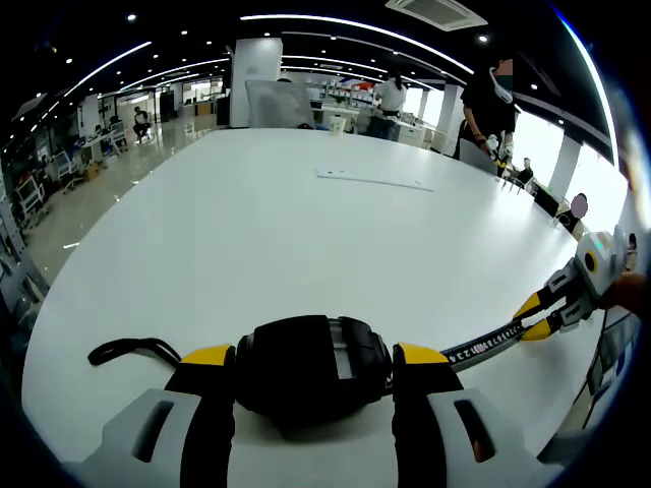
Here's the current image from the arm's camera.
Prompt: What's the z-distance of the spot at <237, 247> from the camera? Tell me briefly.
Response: The z-distance from the camera to the spot at <237, 247> is 0.258 metres.

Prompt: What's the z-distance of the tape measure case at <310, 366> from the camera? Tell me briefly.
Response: The z-distance from the camera to the tape measure case at <310, 366> is 0.073 metres.

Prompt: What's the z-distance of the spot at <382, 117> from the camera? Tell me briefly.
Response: The z-distance from the camera to the spot at <382, 117> is 2.401 metres.

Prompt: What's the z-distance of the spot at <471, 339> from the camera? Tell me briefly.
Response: The z-distance from the camera to the spot at <471, 339> is 0.182 metres.

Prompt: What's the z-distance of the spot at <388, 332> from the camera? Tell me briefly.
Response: The z-distance from the camera to the spot at <388, 332> is 0.189 metres.

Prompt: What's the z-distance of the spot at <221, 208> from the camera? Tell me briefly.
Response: The z-distance from the camera to the spot at <221, 208> is 0.325 metres.

